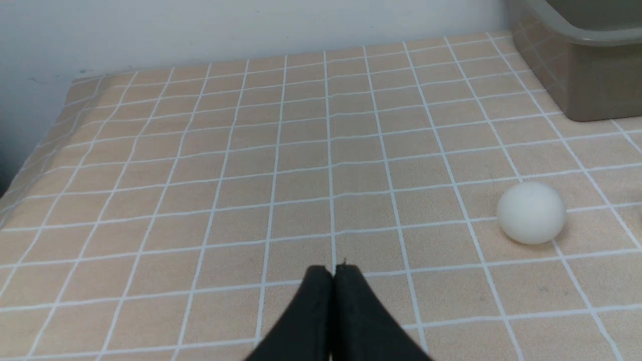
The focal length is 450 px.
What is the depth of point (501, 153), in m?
0.363
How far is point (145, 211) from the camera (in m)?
0.362
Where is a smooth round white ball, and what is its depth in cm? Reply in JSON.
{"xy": [531, 207], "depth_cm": 27.0}
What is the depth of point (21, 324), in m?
0.293
